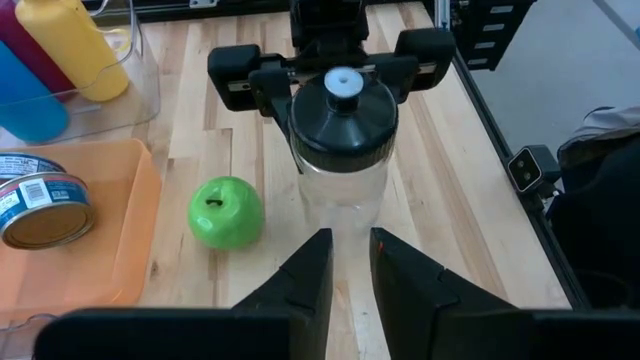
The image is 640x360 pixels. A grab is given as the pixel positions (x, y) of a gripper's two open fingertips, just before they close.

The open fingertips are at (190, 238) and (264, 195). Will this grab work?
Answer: Yes

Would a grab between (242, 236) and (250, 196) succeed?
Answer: No

